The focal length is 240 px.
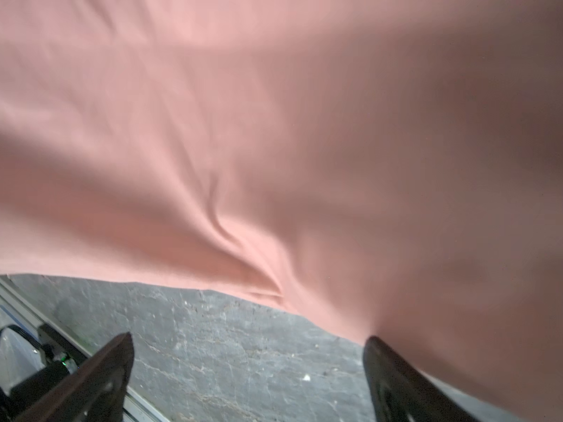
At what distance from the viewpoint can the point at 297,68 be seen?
0.12 metres

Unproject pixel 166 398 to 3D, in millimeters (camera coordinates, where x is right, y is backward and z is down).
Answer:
(-127, -245, 193)

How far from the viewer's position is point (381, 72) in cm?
11.1

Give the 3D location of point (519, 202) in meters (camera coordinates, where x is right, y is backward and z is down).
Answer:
(0.095, -0.110, -0.003)

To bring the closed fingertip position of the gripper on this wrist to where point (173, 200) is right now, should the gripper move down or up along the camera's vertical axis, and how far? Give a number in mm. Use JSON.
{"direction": "up", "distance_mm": 57}

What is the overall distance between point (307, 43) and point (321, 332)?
0.519 feet

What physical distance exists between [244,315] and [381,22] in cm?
18.5

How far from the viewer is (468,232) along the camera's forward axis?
11.6 centimetres

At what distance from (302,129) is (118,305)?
0.27 metres

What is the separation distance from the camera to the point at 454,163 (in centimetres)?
11.3

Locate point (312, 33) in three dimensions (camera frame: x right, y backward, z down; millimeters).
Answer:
(13, -110, -75)

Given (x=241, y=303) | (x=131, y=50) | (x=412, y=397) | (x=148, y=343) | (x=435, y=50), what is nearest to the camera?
(x=412, y=397)

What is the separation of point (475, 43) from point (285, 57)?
0.07m

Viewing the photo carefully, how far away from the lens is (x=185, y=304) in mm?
208

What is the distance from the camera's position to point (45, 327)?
325mm

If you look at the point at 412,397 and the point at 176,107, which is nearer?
the point at 412,397

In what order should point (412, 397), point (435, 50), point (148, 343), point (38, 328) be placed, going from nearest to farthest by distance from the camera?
1. point (412, 397)
2. point (435, 50)
3. point (148, 343)
4. point (38, 328)

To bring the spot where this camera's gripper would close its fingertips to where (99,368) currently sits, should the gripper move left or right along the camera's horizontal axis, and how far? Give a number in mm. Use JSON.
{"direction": "left", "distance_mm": 41}

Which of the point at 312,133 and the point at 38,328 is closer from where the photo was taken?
the point at 312,133

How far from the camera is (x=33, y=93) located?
0.14m

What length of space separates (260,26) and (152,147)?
8.6cm

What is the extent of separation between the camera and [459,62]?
10.5cm

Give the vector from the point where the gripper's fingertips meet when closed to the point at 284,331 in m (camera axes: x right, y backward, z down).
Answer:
(0.015, -0.081, 0.032)

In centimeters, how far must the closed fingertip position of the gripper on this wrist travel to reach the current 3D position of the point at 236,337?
11.2

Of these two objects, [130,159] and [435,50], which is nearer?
[435,50]

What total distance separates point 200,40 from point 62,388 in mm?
142

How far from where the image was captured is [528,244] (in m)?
0.11
